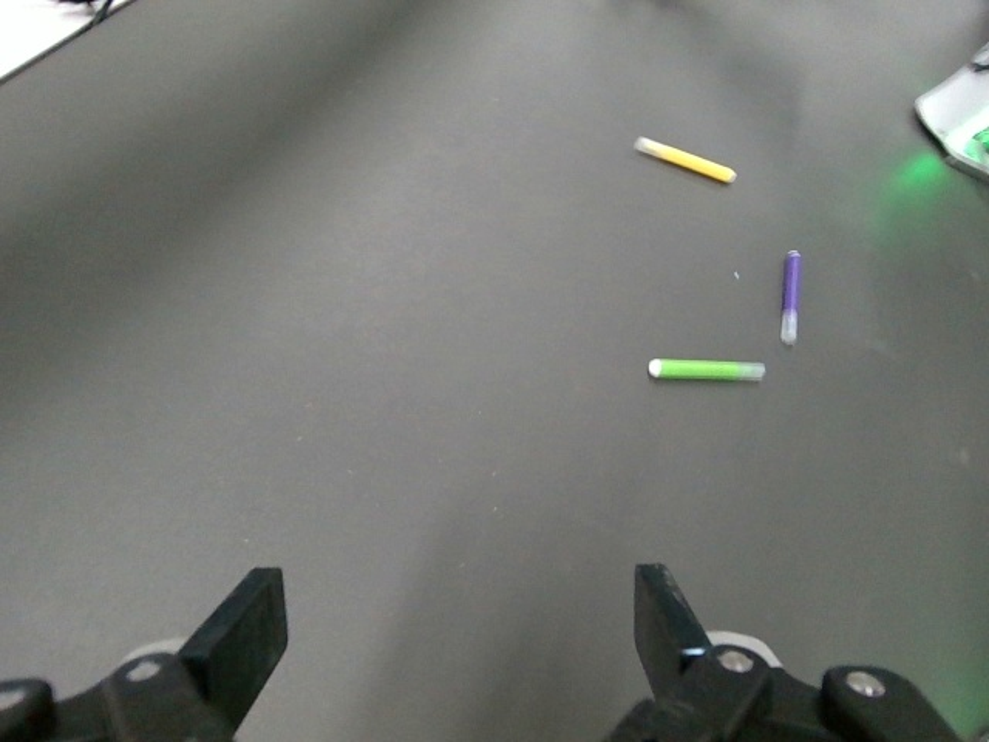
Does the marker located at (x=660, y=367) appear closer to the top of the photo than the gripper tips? yes
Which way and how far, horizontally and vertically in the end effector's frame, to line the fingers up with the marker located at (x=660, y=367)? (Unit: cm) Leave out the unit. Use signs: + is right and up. (16.3, 3.6)
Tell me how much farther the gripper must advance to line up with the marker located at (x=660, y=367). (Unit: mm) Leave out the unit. 410
